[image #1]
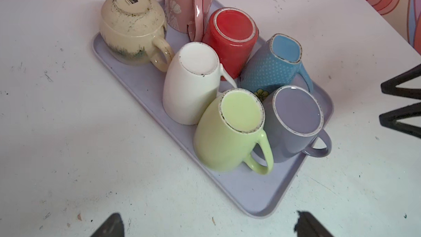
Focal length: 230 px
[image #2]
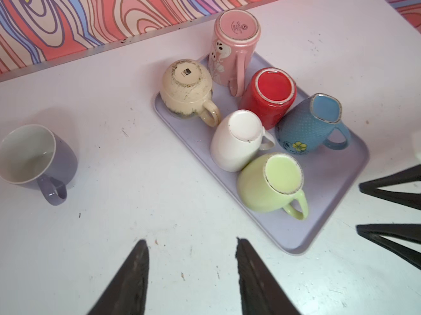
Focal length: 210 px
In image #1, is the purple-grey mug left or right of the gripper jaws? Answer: right
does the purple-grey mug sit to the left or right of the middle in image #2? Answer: left
